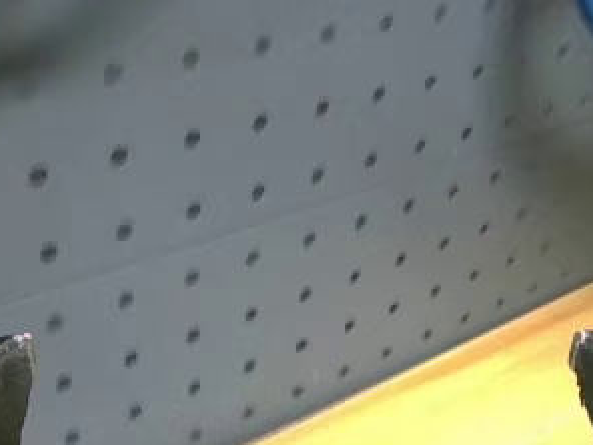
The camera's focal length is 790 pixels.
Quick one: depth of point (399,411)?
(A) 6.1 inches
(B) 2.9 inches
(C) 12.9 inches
(C) 12.9 inches
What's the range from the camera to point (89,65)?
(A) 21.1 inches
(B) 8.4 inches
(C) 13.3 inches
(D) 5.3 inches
(B) 8.4 inches
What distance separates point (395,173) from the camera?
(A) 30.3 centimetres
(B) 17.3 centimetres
(A) 30.3 centimetres
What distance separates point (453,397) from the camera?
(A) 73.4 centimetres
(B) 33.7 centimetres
(B) 33.7 centimetres
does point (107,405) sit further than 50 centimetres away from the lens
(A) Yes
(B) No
(B) No
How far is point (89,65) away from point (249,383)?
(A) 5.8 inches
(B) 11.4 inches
(A) 5.8 inches
